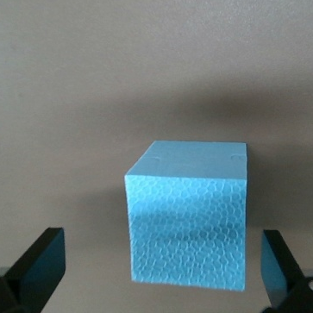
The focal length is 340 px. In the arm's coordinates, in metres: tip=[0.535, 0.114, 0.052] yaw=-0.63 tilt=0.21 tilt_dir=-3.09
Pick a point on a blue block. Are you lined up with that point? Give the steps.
Blue block: at (187, 222)
Going straight down, the gripper lands at: (164, 236)
Gap right in the image ≈ 0.012 m
Gap up in the image ≈ 0.007 m
Image right, in the arm's axes = (cos(yaw), sin(yaw)) = (cos(-0.63), sin(-0.63)) = (0.808, -0.589)
Image up, in the arm's axes = (-sin(yaw), cos(yaw)) = (0.589, 0.808)
Move = gap right × image right + gap up × image up = 0.012 × (0.808, -0.589) + 0.007 × (0.589, 0.808) = (0.014, -0.001) m
New position = tip + move = (0.535, 0.114) + (0.014, -0.001) = (0.549, 0.113) m
Length of the move = √(0.014² + (-0.001)²) = 0.014 m
Lined up (within 0.02 m)? 0.014 < 0.02, so yes
